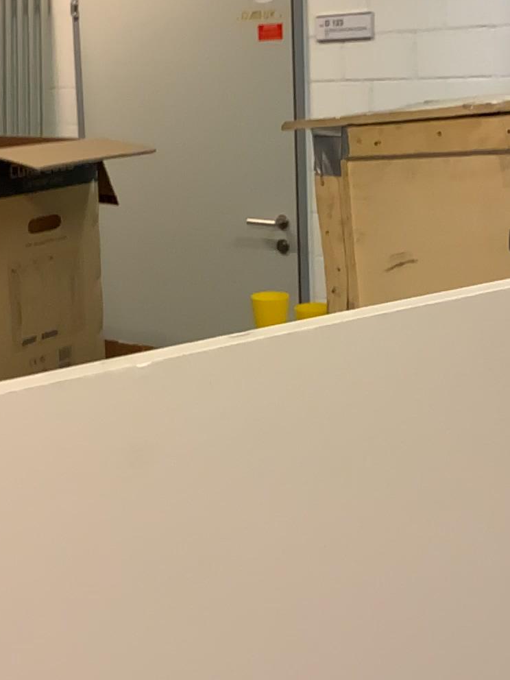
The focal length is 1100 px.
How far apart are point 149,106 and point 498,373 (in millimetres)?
3291

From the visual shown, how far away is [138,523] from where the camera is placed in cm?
75

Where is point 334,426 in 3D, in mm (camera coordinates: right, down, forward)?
(58, 62, 826)

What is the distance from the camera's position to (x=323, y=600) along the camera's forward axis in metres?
0.84

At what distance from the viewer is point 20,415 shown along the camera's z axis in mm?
692

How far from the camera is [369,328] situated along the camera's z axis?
833mm

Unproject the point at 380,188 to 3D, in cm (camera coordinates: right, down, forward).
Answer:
(19, -23, 166)

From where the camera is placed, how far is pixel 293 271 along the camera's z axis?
11.9 ft

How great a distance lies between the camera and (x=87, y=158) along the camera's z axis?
7.06ft

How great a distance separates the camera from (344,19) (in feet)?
11.3

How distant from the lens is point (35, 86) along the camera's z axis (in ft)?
13.9

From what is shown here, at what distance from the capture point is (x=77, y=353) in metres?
2.11

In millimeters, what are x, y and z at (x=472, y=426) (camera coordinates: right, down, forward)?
(174, 67, 902)

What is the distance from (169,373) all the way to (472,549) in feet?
1.05
